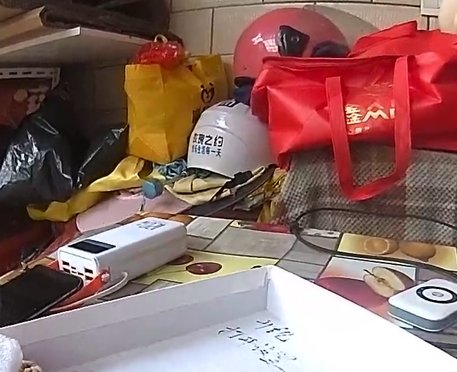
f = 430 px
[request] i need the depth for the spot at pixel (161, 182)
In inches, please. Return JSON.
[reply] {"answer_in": 34.7}
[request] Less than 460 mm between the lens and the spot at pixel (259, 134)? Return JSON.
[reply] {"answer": false}
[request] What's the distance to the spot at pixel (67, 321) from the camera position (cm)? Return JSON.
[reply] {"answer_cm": 26.2}
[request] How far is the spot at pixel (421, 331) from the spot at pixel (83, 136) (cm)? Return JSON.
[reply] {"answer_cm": 92.5}
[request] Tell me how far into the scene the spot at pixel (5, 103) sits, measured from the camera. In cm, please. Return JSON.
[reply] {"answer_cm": 99.7}
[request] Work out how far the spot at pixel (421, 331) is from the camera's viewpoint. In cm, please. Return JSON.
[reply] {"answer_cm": 30.9}
